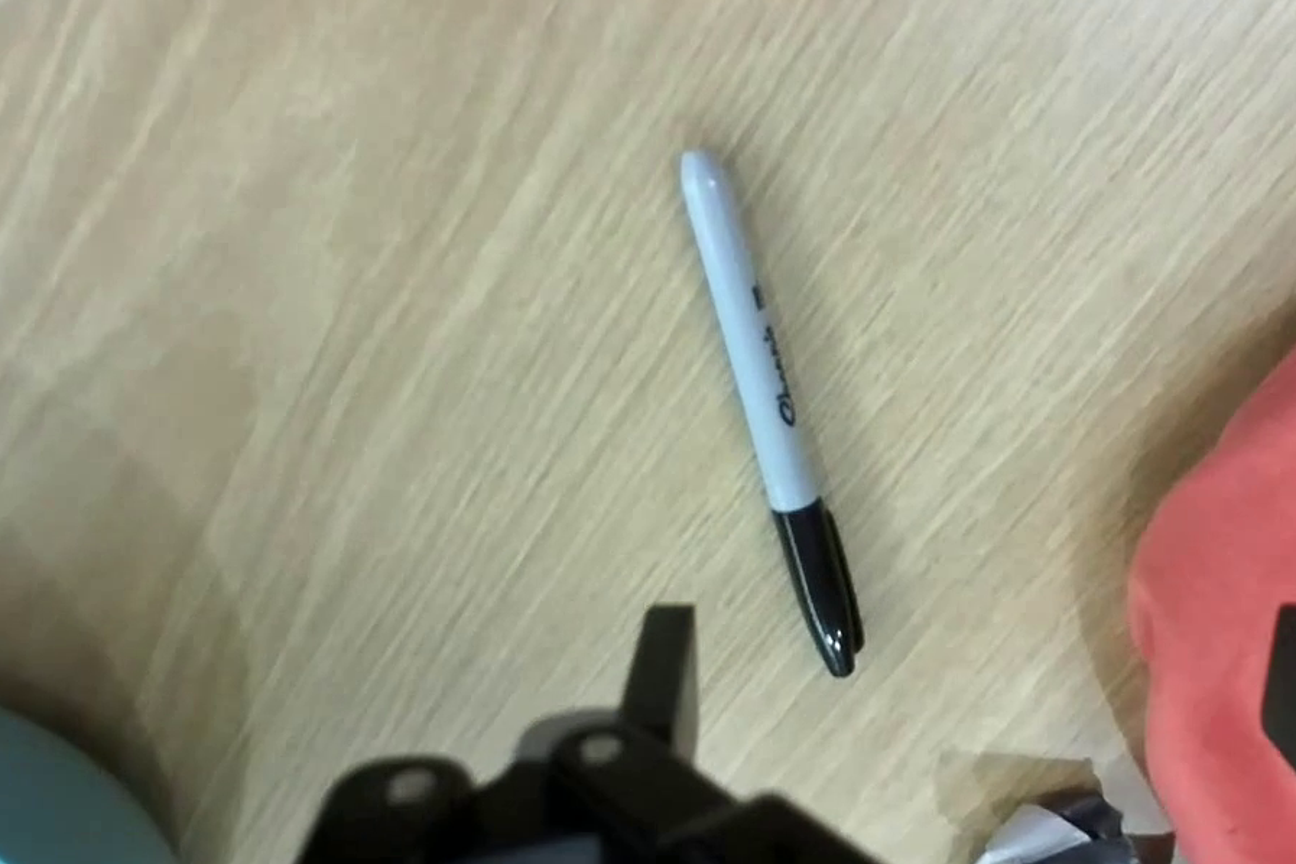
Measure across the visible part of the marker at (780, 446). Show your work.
Real size ~ 13.1 cm
Edge pixels: (691, 152), (850, 673)
Apparent size = sqrt((850 - 691)**2 + (673 - 152)**2) = 545 px
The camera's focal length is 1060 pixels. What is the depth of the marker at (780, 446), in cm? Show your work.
Depth = focal length * real size / apparent size = 1060 * 13.1 / 545 = 25.5 cm
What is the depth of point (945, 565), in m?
0.27
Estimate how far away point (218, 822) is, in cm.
28.9
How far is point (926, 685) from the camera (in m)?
0.28
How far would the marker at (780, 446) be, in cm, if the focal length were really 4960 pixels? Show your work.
Depth = focal length * real size / apparent size = 4960 * 13.1 / 545 = 119.2 cm
